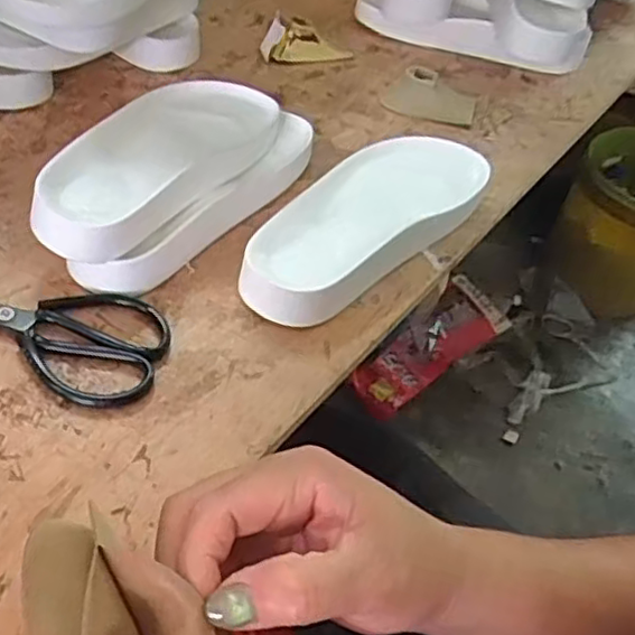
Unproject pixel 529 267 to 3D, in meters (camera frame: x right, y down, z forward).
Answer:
(0.422, -0.102, 1.632)

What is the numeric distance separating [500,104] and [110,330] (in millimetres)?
466

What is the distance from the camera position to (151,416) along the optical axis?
426mm

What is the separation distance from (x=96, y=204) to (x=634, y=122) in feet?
4.58

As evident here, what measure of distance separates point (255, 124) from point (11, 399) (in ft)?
0.99

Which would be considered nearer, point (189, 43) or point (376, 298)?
point (376, 298)

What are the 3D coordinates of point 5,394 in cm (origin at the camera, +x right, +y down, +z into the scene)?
(-19.1, 4.8, 41.2)

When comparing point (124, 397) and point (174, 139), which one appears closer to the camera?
point (124, 397)

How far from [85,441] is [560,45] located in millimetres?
587

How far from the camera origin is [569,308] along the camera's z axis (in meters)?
1.60

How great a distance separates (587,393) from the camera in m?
1.50

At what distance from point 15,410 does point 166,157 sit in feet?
0.71

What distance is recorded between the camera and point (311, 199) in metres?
0.55

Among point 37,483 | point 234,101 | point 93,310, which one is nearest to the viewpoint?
point 37,483

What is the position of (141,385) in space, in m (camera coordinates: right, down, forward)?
(-0.112, 0.043, 0.437)

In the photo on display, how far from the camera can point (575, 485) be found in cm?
132.9

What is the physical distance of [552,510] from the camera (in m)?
1.29

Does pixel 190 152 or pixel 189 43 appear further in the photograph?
pixel 189 43

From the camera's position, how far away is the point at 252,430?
0.43 meters

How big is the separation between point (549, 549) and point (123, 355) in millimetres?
256

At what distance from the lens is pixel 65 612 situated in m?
0.23

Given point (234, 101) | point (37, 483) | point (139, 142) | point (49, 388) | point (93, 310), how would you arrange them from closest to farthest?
point (37, 483)
point (49, 388)
point (93, 310)
point (139, 142)
point (234, 101)

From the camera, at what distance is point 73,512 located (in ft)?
1.22
